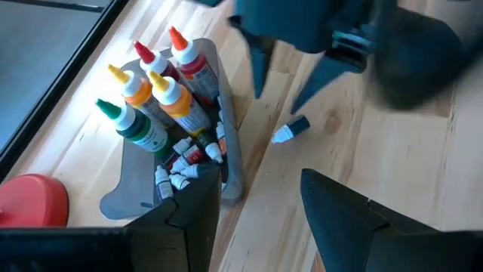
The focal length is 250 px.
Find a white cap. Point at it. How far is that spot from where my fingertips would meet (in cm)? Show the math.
Where the fingertips would meet: at (265, 180), depth: about 11.0 cm
White cap: at (287, 131), depth: about 28.9 cm
Ahead = object depth - fingertip depth = 28.9 - 11.0 = 17.9 cm
Right of the fingertips: about 4.2 cm
Down from the fingertips: about -2.7 cm
Distance = sqrt(ahead^2 + right^2 + down^2) = sqrt(17.9^2 + 4.2^2 + (-2.7)^2) = 18.6 cm
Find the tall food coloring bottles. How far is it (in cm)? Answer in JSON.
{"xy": [163, 95], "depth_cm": 24.9}
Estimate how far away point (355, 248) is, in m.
0.07
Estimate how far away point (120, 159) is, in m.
0.36
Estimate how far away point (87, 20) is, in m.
2.09
